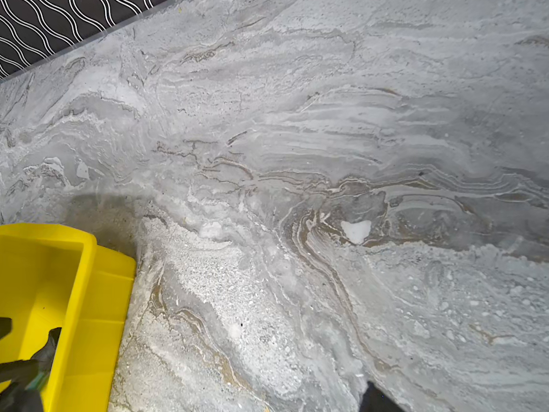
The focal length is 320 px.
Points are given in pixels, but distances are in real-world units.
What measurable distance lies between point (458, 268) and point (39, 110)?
60.7 cm

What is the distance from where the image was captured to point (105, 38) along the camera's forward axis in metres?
0.470

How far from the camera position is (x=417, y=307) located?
240 mm

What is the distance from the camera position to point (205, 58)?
380 millimetres

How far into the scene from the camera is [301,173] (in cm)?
29.6

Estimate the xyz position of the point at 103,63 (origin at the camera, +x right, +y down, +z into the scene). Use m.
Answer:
(-0.261, -0.204, 0.454)

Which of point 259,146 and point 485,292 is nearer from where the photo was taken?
point 485,292

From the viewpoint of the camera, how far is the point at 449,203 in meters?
0.255

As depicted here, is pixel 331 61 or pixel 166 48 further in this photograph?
pixel 166 48

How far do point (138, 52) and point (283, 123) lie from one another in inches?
10.28

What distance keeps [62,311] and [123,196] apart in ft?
0.497

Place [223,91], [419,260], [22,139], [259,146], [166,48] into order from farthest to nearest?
[22,139], [166,48], [223,91], [259,146], [419,260]

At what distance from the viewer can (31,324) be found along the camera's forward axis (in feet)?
1.126

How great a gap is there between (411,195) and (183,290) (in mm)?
207

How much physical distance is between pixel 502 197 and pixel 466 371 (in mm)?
107

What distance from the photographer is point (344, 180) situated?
0.283 meters

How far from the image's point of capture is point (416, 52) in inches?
11.67

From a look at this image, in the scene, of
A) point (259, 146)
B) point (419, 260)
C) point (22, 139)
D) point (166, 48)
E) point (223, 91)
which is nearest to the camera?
point (419, 260)

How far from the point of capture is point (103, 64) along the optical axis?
45.3cm

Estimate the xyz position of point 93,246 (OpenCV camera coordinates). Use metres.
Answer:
(-0.166, 0.035, 0.264)

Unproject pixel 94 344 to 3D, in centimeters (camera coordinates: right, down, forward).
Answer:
(-17.1, 12.4, 26.9)

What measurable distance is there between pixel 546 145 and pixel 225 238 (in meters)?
0.230

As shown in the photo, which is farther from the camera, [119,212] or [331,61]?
[119,212]
